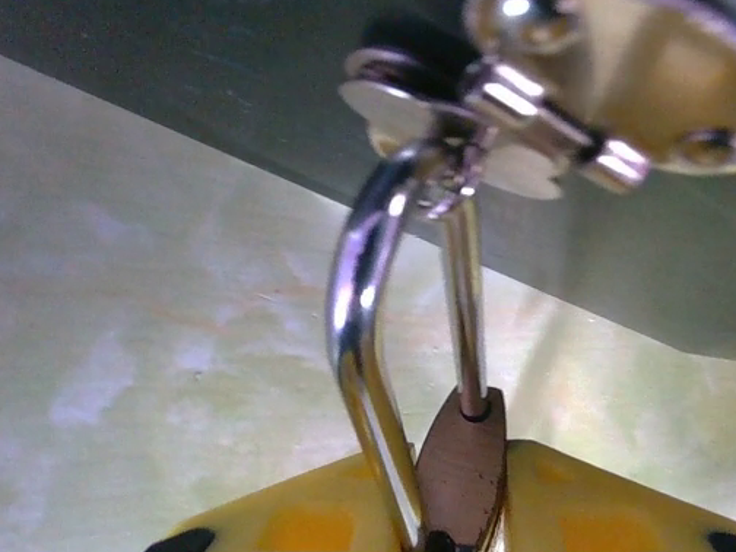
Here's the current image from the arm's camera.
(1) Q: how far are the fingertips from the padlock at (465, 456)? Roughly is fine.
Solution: The gap is 2 centimeters.
